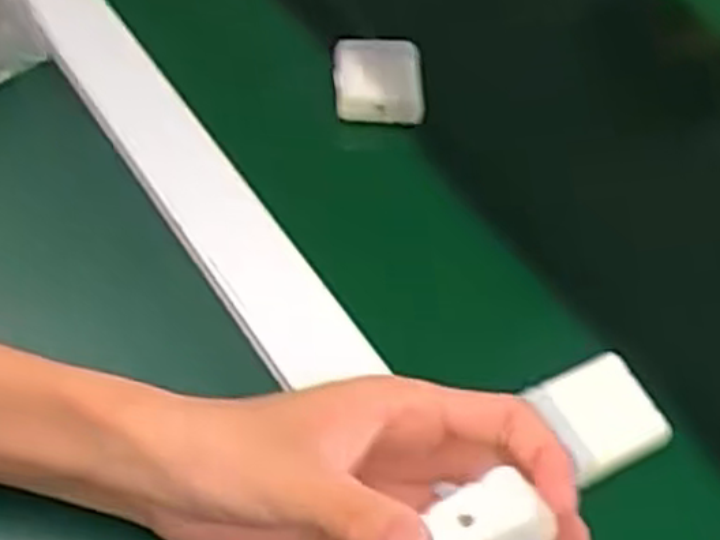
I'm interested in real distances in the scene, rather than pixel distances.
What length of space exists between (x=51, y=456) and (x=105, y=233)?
0.162m

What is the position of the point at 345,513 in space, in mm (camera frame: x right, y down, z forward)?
(-4, 73, 315)

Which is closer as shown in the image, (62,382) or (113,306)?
(62,382)

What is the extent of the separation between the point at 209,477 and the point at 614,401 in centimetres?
17.3

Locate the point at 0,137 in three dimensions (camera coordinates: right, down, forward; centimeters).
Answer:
(-17.4, -6.5, 52.1)

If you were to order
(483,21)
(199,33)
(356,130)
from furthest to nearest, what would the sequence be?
(483,21)
(199,33)
(356,130)

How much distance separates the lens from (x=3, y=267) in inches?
19.81

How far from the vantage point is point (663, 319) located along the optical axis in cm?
79.7

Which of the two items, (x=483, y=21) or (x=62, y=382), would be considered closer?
(x=62, y=382)

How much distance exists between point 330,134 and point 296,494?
0.897 ft

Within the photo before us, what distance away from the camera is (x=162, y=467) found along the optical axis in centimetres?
35.5

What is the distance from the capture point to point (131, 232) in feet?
1.664

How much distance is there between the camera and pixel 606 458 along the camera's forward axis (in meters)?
0.415

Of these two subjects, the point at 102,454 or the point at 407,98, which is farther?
the point at 407,98

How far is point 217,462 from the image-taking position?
0.344 metres

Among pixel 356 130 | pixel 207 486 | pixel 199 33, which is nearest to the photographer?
pixel 207 486

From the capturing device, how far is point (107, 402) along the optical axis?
370mm

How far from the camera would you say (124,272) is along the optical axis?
1.646ft

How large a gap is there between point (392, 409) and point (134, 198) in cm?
21.6

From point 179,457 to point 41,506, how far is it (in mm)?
84

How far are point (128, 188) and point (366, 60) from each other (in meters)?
0.146

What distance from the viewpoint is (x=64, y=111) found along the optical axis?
53.1 cm

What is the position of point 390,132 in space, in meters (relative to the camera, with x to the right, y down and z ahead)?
(0.016, -0.073, 0.557)
